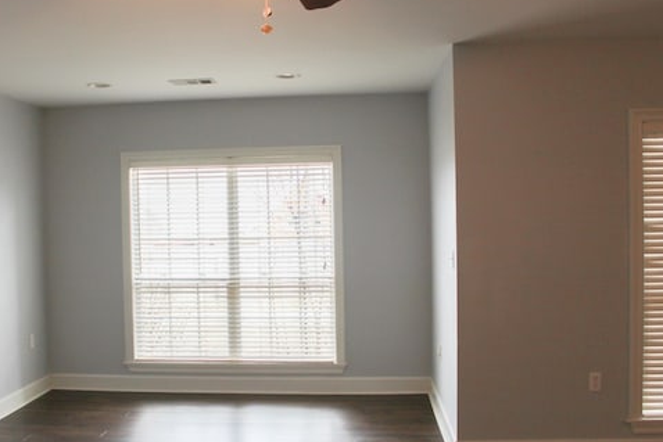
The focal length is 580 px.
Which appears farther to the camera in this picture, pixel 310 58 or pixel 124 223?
pixel 124 223

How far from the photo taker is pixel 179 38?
3056 mm

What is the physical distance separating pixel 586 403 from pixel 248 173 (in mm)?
2925

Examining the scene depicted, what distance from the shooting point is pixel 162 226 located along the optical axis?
481 centimetres

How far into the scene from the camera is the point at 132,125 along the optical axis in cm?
479

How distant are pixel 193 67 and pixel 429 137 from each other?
199cm

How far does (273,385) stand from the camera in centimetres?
474

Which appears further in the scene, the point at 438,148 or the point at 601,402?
the point at 438,148

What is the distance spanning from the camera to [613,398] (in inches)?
136

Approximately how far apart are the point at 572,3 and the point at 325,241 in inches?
102

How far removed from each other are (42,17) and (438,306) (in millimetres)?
3147

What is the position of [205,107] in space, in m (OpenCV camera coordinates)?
(-1.05, -0.95, 4.75)

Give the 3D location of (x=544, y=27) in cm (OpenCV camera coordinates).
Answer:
(112, -102, 316)

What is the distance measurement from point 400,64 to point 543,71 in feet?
2.87

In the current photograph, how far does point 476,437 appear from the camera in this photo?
3.42m

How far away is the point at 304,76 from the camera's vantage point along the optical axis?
4062mm

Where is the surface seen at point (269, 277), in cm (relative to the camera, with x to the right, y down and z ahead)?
(-52, 48, 478)

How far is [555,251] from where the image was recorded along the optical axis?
344cm

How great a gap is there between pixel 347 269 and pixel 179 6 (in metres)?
2.69

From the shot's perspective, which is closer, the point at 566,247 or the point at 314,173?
the point at 566,247

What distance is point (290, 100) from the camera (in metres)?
4.75
